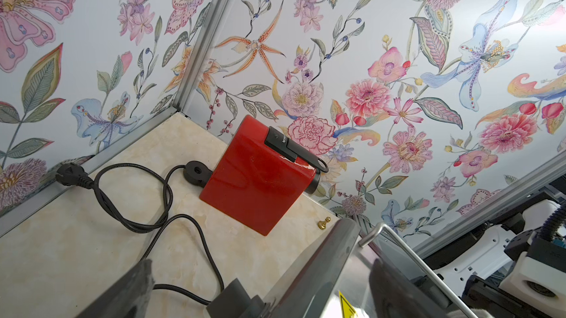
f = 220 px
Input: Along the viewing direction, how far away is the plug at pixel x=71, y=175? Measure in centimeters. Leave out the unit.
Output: 35.2
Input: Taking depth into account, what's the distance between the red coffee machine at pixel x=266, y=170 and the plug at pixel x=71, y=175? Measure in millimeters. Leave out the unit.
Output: 327
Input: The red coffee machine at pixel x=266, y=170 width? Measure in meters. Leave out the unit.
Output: 0.178
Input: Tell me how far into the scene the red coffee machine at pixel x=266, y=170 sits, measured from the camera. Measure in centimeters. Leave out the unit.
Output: 44.8
